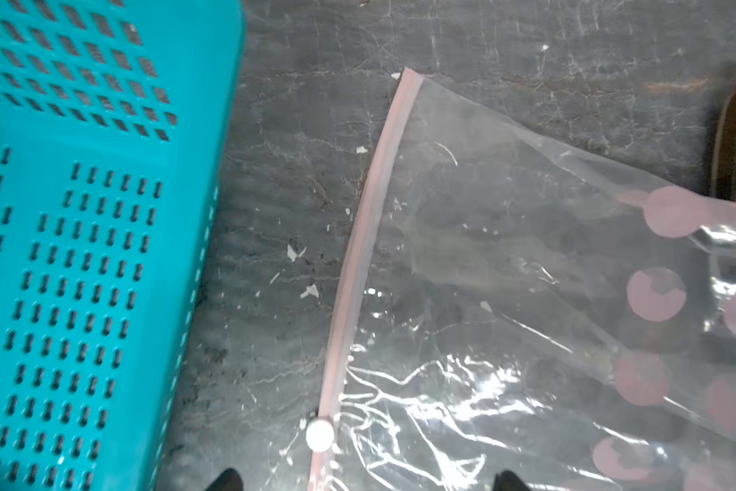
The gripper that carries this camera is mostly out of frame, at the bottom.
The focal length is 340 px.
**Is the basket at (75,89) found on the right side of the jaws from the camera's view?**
no

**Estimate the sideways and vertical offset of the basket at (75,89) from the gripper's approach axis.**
141 millimeters to the left, then 97 millimeters up

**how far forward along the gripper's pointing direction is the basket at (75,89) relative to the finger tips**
117 millimeters

